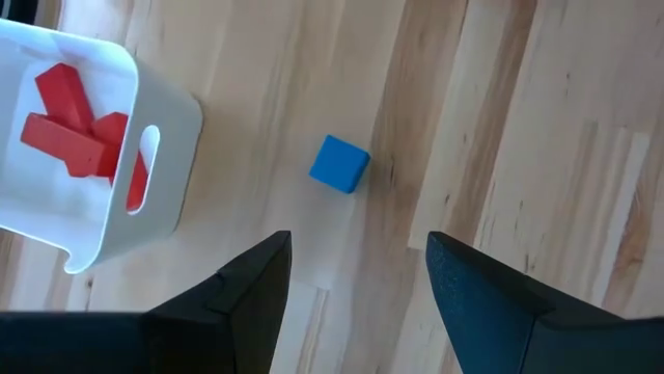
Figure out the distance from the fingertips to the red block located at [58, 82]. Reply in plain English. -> Around 12.1 inches, I'd say.
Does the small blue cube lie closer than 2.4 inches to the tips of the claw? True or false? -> False.
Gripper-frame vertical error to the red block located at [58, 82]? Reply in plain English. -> Go 1.8 inches up.
